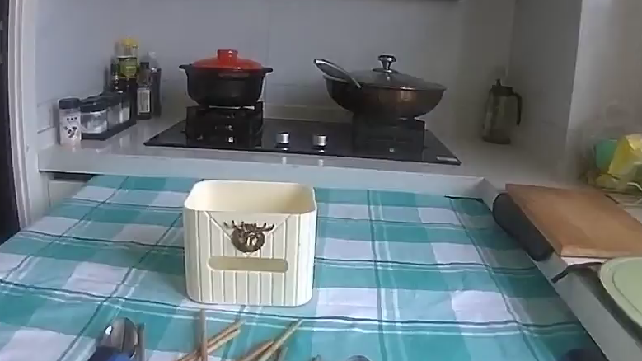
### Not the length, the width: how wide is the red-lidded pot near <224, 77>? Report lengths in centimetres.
I'd put it at 20.7 cm.

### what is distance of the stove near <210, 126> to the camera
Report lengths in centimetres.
The stove near <210, 126> sits about 128.6 cm away.

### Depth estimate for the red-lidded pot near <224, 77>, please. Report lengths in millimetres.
1249 mm or so.

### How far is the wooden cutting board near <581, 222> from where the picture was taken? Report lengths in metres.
The depth is 0.773 m.

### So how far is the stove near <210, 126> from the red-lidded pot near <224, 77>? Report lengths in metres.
My estimate is 0.133 m.

